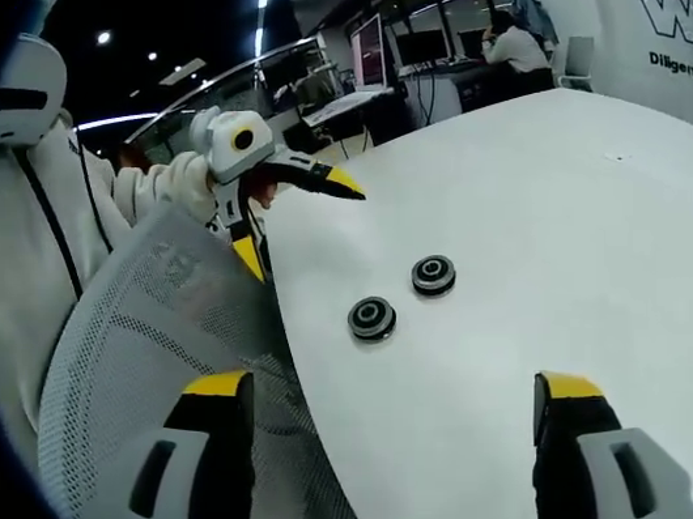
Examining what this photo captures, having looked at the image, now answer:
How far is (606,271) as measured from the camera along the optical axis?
7.19 inches

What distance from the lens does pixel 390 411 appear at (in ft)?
0.624

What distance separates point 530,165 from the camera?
36.4 centimetres

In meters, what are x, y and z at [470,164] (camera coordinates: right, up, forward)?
(0.213, 0.167, 0.430)

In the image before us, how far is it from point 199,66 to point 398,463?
5.513m

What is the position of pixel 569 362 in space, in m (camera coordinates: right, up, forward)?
(0.167, -0.084, 0.151)

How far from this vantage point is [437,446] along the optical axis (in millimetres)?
155

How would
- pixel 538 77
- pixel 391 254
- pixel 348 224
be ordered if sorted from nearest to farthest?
1. pixel 391 254
2. pixel 348 224
3. pixel 538 77

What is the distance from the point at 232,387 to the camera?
0.094 meters

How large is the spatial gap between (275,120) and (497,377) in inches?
153.87

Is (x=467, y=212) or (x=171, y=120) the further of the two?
(x=171, y=120)

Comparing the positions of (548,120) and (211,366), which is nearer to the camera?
(211,366)

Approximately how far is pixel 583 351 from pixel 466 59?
276.8cm

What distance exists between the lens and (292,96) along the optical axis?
313.6cm

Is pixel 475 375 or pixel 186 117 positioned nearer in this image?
pixel 475 375

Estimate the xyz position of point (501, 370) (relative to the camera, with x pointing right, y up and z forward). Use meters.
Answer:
(0.115, -0.088, 0.176)

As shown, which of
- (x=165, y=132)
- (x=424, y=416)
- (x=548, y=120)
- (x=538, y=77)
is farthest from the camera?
(x=165, y=132)

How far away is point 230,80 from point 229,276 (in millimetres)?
5123

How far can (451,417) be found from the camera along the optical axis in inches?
6.58

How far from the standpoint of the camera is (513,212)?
0.982ft

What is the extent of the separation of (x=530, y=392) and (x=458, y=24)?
428.0cm

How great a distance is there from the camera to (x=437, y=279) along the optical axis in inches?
9.81

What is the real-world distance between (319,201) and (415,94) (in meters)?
1.875
